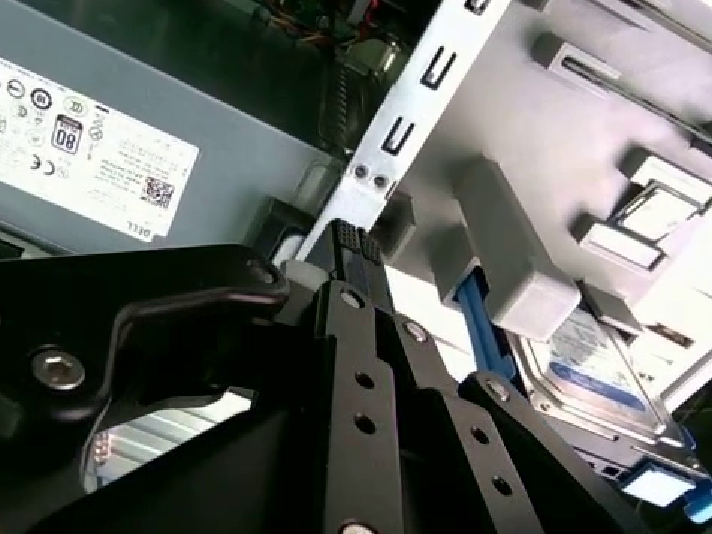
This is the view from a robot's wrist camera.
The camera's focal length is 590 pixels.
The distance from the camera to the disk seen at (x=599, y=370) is 13 in.
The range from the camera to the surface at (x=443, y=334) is 17 in.
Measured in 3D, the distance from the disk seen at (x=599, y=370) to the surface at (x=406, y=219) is 5 in.
